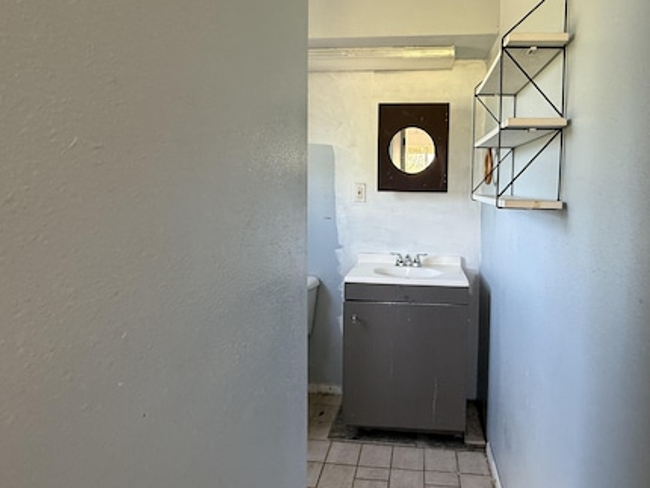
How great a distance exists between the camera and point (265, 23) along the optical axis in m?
0.75

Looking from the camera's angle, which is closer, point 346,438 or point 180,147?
point 180,147

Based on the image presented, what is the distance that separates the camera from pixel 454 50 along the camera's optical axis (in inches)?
79.9

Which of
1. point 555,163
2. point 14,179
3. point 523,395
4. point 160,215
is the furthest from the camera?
point 523,395

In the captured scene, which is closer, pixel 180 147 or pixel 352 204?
pixel 180 147

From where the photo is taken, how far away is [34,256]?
1.29ft

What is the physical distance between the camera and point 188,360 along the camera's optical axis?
2.01ft

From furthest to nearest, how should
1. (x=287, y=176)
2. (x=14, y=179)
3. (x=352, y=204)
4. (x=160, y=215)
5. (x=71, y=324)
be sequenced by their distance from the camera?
(x=352, y=204) > (x=287, y=176) > (x=160, y=215) > (x=71, y=324) > (x=14, y=179)

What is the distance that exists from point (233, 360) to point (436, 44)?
188 centimetres

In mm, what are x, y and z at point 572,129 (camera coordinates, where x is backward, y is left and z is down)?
(-943, -608, -282)

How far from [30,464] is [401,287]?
180cm

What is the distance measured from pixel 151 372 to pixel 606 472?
829 mm

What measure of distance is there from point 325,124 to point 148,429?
220 centimetres

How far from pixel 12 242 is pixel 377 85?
230 cm

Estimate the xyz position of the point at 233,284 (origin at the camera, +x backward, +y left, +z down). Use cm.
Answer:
(-71, 14, 6)

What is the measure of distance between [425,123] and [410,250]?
0.76m

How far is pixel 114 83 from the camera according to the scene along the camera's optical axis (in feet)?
1.48

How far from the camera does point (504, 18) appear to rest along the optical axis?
66.9 inches

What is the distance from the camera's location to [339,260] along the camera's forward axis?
2607 mm

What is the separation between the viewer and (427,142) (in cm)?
239

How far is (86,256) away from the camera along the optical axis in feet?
1.45

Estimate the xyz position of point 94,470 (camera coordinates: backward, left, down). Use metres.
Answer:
(-0.47, 0.22, 0.22)

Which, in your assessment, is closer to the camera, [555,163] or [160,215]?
[160,215]
